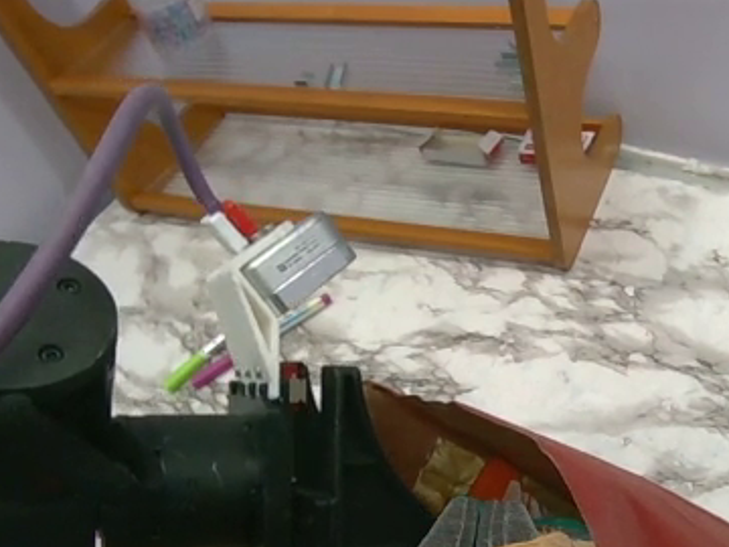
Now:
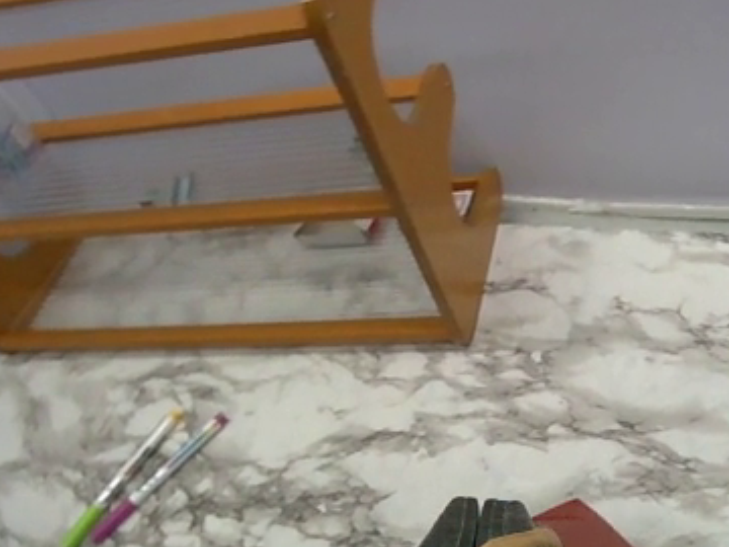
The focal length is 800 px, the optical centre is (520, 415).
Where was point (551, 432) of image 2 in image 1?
[633, 359]
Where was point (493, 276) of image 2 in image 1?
[599, 214]
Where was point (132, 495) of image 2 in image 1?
[233, 352]
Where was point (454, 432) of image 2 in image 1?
[541, 345]
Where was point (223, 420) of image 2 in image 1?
[327, 300]
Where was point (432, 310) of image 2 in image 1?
[540, 233]
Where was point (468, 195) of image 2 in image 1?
[590, 136]
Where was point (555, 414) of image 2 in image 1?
[639, 344]
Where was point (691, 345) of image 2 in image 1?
out of view
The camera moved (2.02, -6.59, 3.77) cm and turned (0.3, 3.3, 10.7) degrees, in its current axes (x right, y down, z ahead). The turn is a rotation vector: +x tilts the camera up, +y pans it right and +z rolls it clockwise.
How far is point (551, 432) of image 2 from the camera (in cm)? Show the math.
Match in image 1: (633, 359)
Lens distortion: small
Without the rotation = (633, 359) rotated by (-0.3, -3.3, -10.7) degrees = (575, 348)
Shift in y = 348 - 432 = -84 px
Pixels from centre = 348 - 415 = -67 px
Depth = (focal length · move down - pixels from centre · move ahead) / shift = (800 · (-6.59) - (-67) · 3.77) / (-84) = (-5272 - (-252.59)) / (-84) = -5019.41 / (-84) = 59.8 cm
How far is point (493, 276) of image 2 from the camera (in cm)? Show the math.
Match in image 1: (599, 214)
Lens distortion: small
Without the rotation = (599, 214) rotated by (-0.3, -3.3, -10.7) degrees = (515, 212)
Shift in y = 212 - 276 = -64 px
Pixels from centre = 212 - 415 = -203 px
Depth = (focal length · move down - pixels from centre · move ahead) / shift = (800 · (-6.59) - (-203) · 3.77) / (-64) = (-5272 - (-765.31)) / (-64) = -4506.69 / (-64) = 70.4 cm
